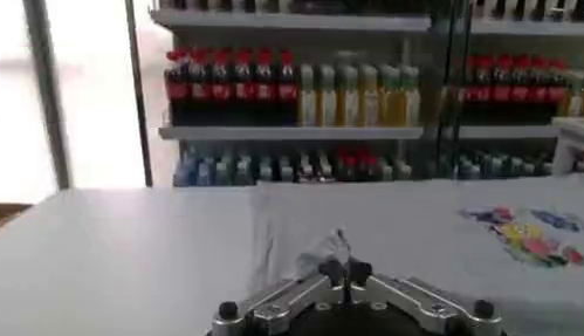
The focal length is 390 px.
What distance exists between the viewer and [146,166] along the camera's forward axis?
1232 millimetres

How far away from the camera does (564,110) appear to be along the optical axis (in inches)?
53.40

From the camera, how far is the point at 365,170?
1364 mm

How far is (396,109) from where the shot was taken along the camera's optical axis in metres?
1.33

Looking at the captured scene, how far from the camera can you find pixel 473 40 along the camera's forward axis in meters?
1.56

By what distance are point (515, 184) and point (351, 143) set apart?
94.7cm

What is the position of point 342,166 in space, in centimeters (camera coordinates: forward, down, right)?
(137.6, -0.4, 18.3)

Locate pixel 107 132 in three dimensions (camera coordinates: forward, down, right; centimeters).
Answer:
(193.5, -16.9, -88.9)

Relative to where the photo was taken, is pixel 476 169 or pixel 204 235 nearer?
pixel 204 235

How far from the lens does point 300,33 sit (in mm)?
1551

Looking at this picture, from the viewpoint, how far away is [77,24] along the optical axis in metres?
1.79

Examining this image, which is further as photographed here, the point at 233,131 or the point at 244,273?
the point at 233,131

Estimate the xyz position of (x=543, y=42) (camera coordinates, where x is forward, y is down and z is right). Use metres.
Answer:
(1.602, -0.547, 1.098)

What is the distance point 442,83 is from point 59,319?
1168 millimetres

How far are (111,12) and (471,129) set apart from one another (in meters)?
1.60

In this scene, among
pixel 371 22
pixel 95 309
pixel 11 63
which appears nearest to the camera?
pixel 95 309

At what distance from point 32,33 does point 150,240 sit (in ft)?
5.90

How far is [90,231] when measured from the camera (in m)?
0.44

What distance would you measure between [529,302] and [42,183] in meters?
2.23

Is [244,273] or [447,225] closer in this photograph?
[244,273]

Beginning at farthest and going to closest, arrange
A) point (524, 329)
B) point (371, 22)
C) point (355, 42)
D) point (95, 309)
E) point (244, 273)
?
point (355, 42)
point (371, 22)
point (244, 273)
point (95, 309)
point (524, 329)

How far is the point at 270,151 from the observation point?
5.002 feet

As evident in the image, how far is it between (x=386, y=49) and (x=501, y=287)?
1.44m
